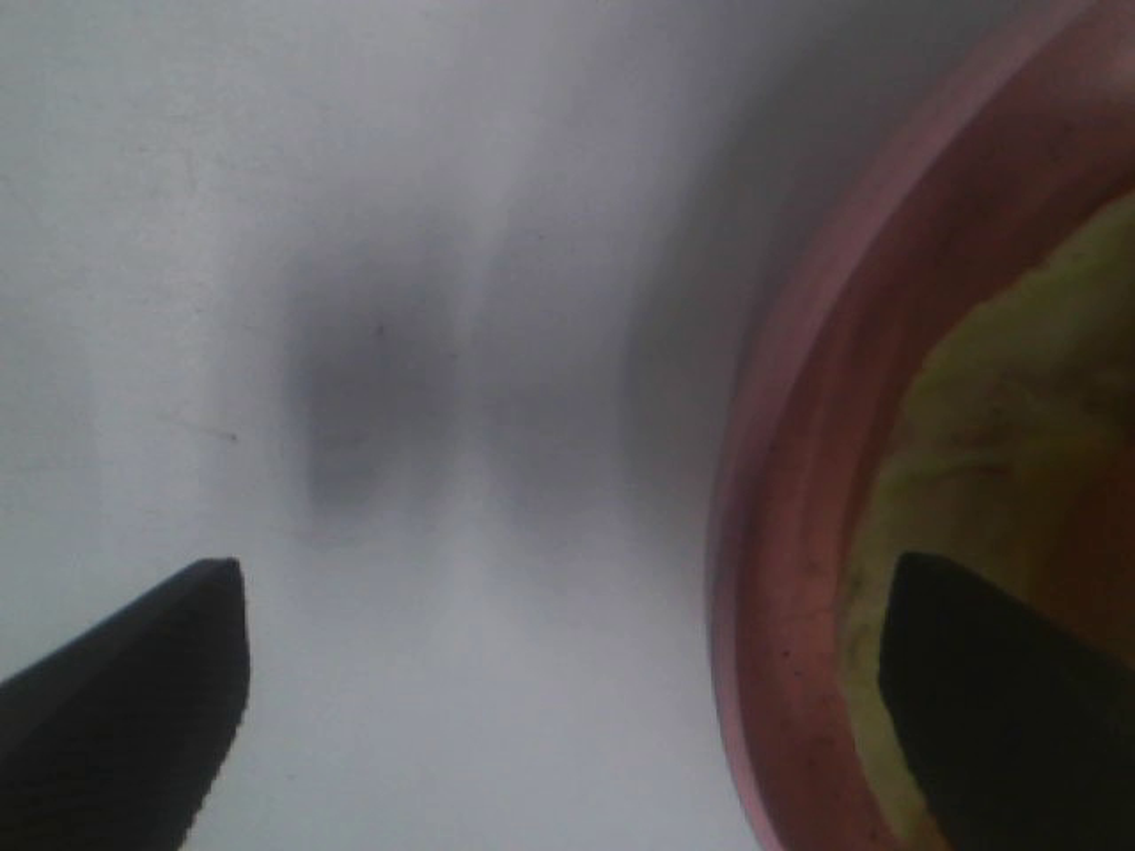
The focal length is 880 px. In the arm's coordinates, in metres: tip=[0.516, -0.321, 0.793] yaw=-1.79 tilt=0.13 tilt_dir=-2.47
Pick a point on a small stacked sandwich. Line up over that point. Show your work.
Small stacked sandwich: at (992, 392)
Going straight down, the gripper lands at: (542, 482)
Offset right in the picture ~ 0.068 m
Offset up in the picture ~ 0.022 m
Picture right, in the arm's axes = (cos(yaw), sin(yaw)) = (cos(-1.79), sin(-1.79)) = (-0.217, -0.976)
Picture up, in the arm's axes = (-sin(yaw), cos(yaw)) = (0.976, -0.217)
Move = offset right * picture right + offset up * picture up = 0.068 * (-0.217, -0.976) + 0.022 * (0.976, -0.217) = (0.007, -0.071) m
Target = tip + move = (0.516, -0.321) + (0.007, -0.071) = (0.523, -0.392) m
Distance to move = sqrt(0.007**2 + (-0.071)**2) = 0.071 m
Lined up already (within 0.02 m)? 0.071 >= 0.02, so no
